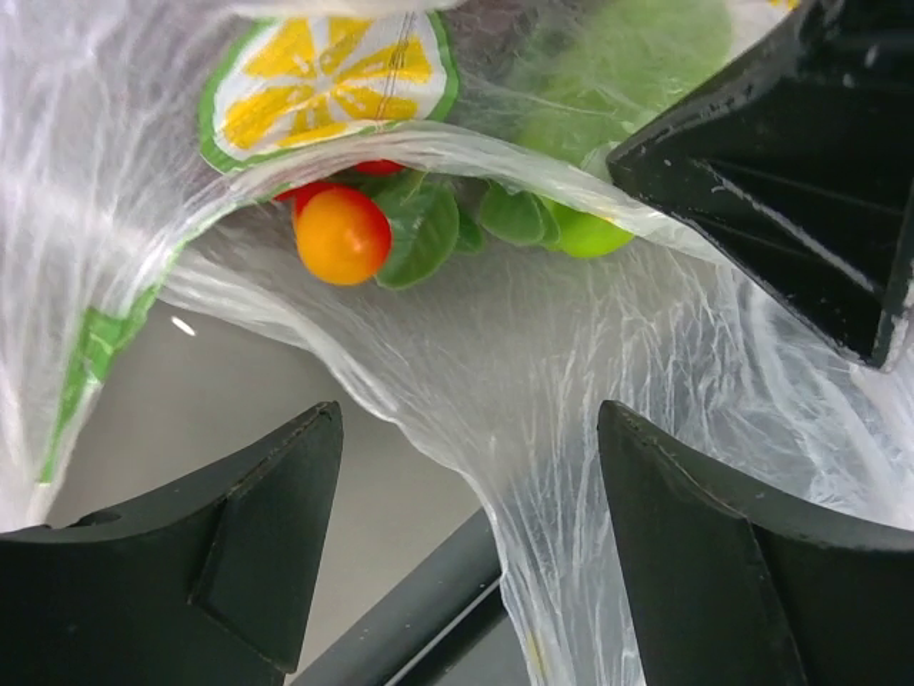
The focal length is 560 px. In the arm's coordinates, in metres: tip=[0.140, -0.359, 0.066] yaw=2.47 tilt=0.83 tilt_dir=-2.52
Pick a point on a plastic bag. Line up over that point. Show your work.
Plastic bag: at (493, 360)
Where the gripper would land: (434, 391)
Offset right in the picture ≈ 0.022 m
Offset up in the picture ≈ 0.009 m
Picture right, in the arm's axes = (cos(yaw), sin(yaw)) = (cos(2.47), sin(2.47)) = (-0.783, 0.622)
Picture up, in the arm's axes = (-sin(yaw), cos(yaw)) = (-0.622, -0.783)
Move = offset right * picture right + offset up * picture up = 0.022 * (-0.783, 0.622) + 0.009 * (-0.622, -0.783) = (-0.023, 0.007) m
Target = tip + move = (0.140, -0.359) + (-0.023, 0.007) = (0.117, -0.352) m
Distance to move = sqrt((-0.023)^2 + 0.007^2) = 0.024 m
Already lined up (within 0.02 m)? 0.024 >= 0.02, so no
